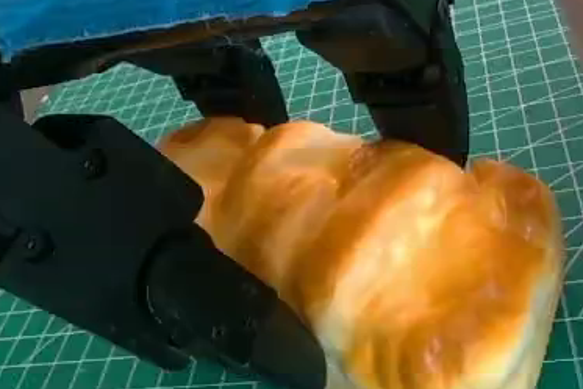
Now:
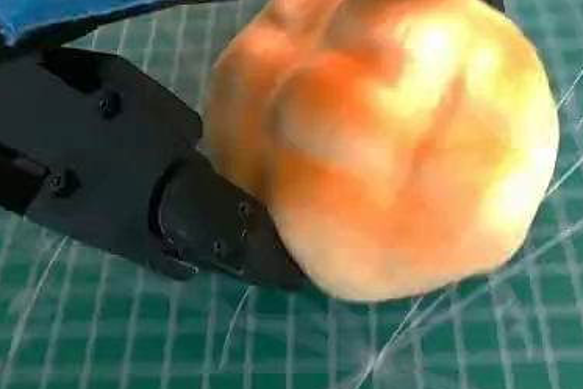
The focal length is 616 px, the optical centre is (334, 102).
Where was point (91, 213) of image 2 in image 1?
on the gripper
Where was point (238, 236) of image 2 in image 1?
on the gripper
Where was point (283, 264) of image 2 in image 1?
on the gripper
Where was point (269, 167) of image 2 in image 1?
moved
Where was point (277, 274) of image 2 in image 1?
on the gripper
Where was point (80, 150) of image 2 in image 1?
on the gripper
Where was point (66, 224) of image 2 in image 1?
on the gripper
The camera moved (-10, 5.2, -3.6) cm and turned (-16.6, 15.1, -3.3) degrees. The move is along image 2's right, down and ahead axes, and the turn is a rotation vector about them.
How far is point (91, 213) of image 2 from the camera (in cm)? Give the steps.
Same point in image 1: it moves with the camera, so can't triangulate
Depth by eye ≈ 8.1 cm
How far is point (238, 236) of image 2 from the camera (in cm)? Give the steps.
Same point in image 1: it moves with the camera, so can't triangulate
Depth by eye ≈ 9.9 cm
